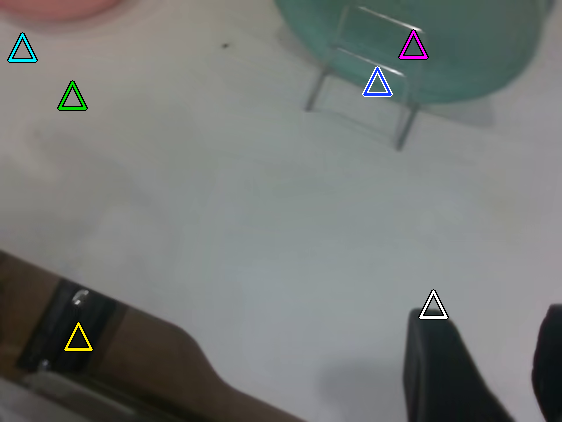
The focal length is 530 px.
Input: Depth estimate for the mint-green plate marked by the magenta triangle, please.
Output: 41.6 cm
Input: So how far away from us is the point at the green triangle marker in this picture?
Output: 47.7 cm
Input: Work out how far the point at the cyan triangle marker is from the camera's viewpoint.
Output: 49.2 cm
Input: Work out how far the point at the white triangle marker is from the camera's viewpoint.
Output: 41.3 cm
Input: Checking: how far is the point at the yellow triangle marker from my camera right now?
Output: 122.6 cm
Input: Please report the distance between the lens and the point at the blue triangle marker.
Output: 45.7 cm
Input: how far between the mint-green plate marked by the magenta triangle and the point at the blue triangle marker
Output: 4.9 cm
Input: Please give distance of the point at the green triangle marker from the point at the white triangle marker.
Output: 35.4 cm
